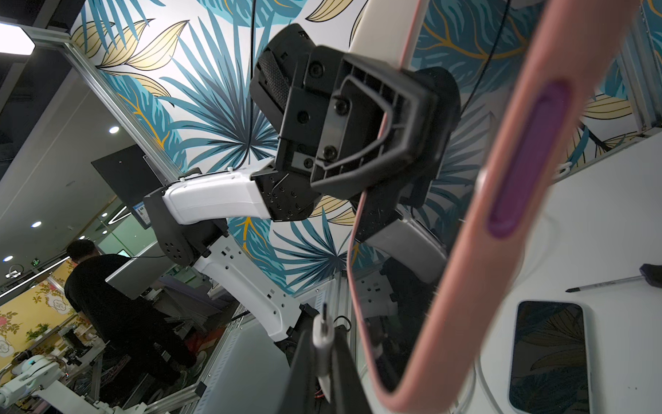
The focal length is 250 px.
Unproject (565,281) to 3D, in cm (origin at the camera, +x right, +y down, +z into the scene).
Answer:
(35.0, 10.4, 38.2)

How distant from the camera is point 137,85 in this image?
623 millimetres

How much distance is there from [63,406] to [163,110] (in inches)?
33.62

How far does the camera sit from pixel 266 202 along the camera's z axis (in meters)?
0.284

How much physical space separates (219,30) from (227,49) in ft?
0.127

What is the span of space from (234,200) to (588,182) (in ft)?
2.124

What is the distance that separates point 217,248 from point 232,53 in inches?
17.36

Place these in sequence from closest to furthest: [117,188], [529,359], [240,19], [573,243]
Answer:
1. [529,359]
2. [573,243]
3. [240,19]
4. [117,188]

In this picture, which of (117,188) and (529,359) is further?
(117,188)

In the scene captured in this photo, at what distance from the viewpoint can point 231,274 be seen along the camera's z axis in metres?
0.402

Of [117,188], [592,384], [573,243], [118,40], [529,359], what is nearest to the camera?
[592,384]

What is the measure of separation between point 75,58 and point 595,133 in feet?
4.133

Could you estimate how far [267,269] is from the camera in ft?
2.734

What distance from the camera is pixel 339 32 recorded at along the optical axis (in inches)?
21.01

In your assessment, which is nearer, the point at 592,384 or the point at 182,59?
the point at 592,384

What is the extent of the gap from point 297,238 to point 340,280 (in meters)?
0.178

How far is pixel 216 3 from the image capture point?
1.746 ft

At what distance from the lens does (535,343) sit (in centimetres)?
33.8

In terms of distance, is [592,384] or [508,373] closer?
[592,384]

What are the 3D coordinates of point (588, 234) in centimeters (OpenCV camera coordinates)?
(41.8, 4.1, 41.7)

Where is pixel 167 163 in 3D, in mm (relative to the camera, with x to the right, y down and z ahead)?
(-479, -118, 695)

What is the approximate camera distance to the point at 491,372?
35.1 cm

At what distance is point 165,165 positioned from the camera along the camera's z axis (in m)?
0.692
